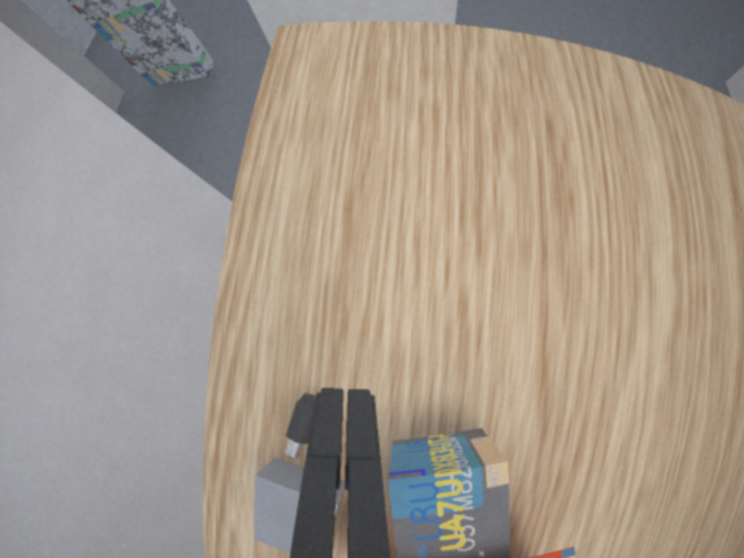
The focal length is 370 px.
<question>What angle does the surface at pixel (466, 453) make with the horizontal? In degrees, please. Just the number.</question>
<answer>90</answer>
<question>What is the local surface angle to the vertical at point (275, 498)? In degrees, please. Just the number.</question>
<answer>65</answer>
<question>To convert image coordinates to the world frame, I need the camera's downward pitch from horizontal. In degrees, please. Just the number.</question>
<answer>81</answer>
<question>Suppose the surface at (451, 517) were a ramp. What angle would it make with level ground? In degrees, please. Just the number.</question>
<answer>0</answer>
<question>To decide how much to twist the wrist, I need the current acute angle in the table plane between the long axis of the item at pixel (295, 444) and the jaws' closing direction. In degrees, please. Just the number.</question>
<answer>73</answer>
